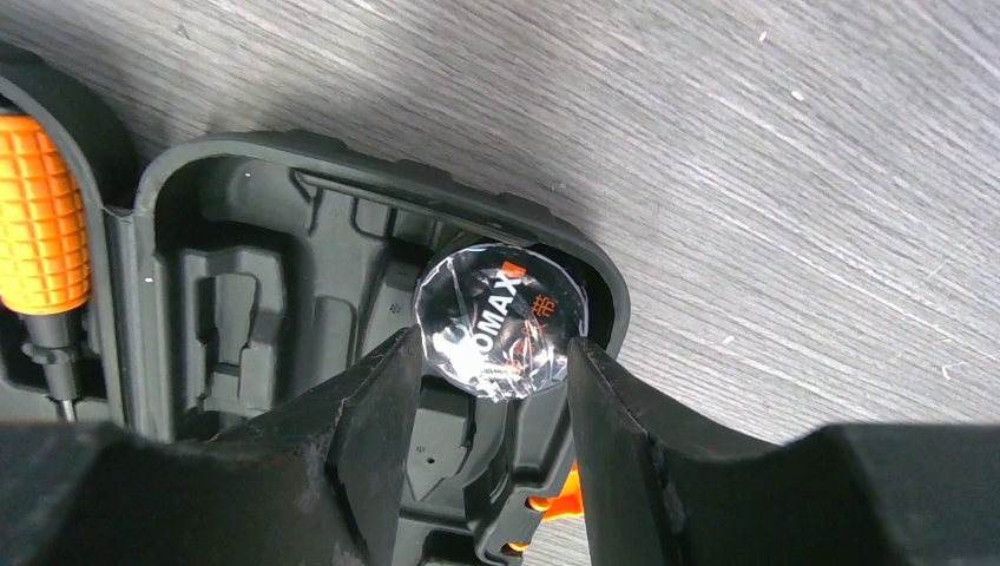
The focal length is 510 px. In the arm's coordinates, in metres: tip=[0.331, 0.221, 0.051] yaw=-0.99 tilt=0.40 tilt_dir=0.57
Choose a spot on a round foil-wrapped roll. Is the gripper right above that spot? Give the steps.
Round foil-wrapped roll: pixel (498, 301)
Spot straight below the gripper: (492, 336)
Offset right in the picture ≈ 0.001 m
Offset up in the picture ≈ 0.011 m
Picture right, in the arm's axes = (cos(yaw), sin(yaw)) = (cos(-0.99), sin(-0.99)) = (0.549, -0.836)
Picture up, in the arm's axes = (-sin(yaw), cos(yaw)) = (0.836, 0.549)
Move = offset right · picture right + offset up · picture up = 0.001 · (0.549, -0.836) + 0.011 · (0.836, 0.549) = (0.010, 0.005) m
Goal = tip + move = (0.331, 0.221) + (0.010, 0.005) = (0.341, 0.226) m
Distance to move = √(0.010² + 0.005²) = 0.011 m
Lined up (within 0.02 m)? 0.011 < 0.02, so yes
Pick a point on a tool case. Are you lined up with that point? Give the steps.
Tool case: pixel (269, 241)
Spot straight below the gripper: (492, 336)
Offset right in the picture ≈ -0.071 m
Offset up in the picture ≈ 0.021 m
Picture right, in the arm's axes = (cos(yaw), sin(yaw)) = (cos(-0.99), sin(-0.99)) = (0.549, -0.836)
Picture up, in the arm's axes = (-sin(yaw), cos(yaw)) = (0.836, 0.549)
Move = offset right · picture right + offset up · picture up = -0.071 · (0.549, -0.836) + 0.021 · (0.836, 0.549) = (-0.021, 0.071) m
Goal = tip + move = (0.331, 0.221) + (-0.021, 0.071) = (0.310, 0.292) m
Distance to move = √((-0.021)² + 0.071²) = 0.074 m
Lined up (within 0.02 m)? 0.074 ≥ 0.02, so no
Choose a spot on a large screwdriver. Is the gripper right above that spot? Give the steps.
Large screwdriver: pixel (43, 230)
Spot straight below the gripper: (492, 336)
Offset right in the picture ≈ -0.123 m
Offset up in the picture ≈ 0.033 m
Picture right, in the arm's axes = (cos(yaw), sin(yaw)) = (cos(-0.99), sin(-0.99)) = (0.549, -0.836)
Picture up, in the arm's axes = (-sin(yaw), cos(yaw)) = (0.836, 0.549)
Move = offset right · picture right + offset up · picture up = -0.123 · (0.549, -0.836) + 0.033 · (0.836, 0.549) = (-0.040, 0.121) m
Goal = tip + move = (0.331, 0.221) + (-0.040, 0.121) = (0.291, 0.342) m
Distance to move = √((-0.040)² + 0.121²) = 0.127 m
Lined up (within 0.02 m)? 0.127 ≥ 0.02, so no
